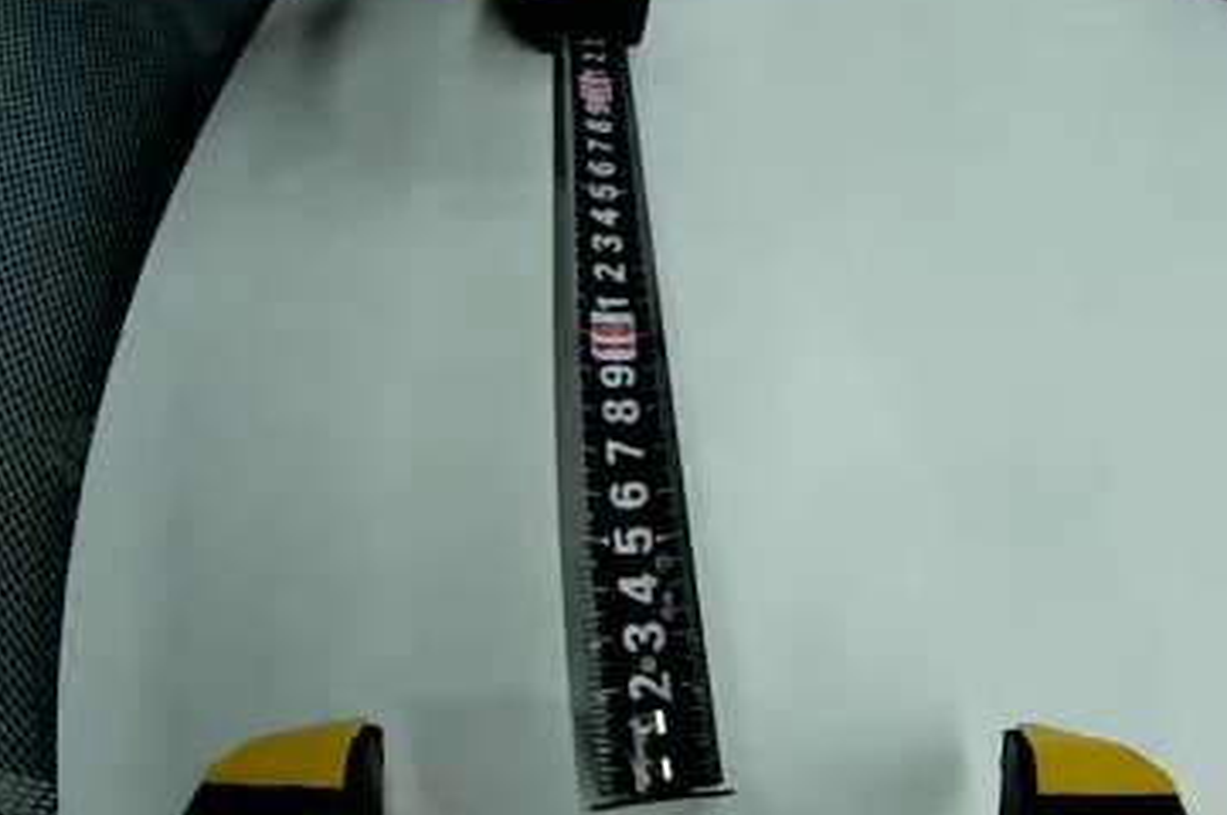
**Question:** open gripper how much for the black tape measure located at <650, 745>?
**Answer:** 0.024 m

